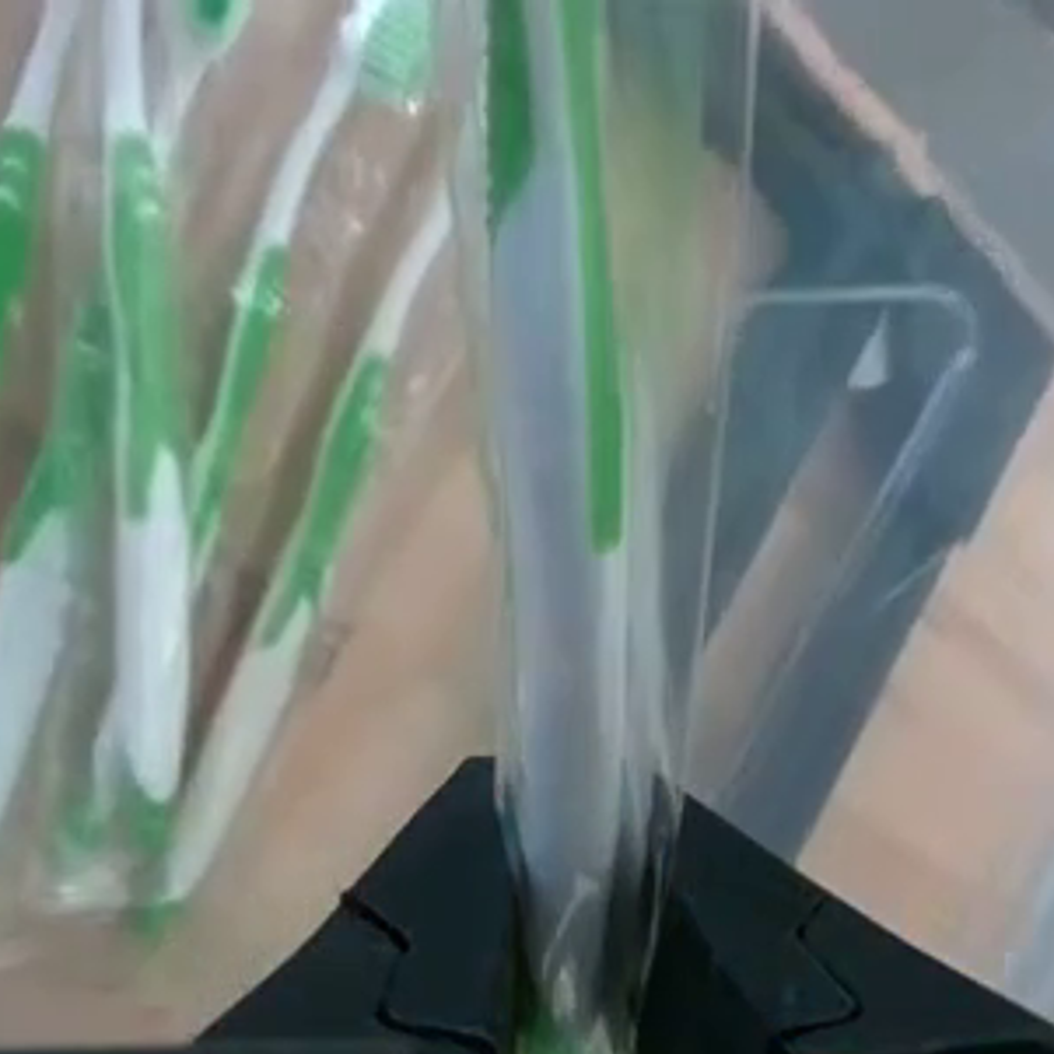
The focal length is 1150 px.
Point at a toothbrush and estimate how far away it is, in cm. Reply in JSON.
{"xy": [257, 695], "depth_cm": 22.1}
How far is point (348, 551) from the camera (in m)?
0.229
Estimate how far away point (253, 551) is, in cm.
21.8
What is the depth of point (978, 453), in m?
0.294
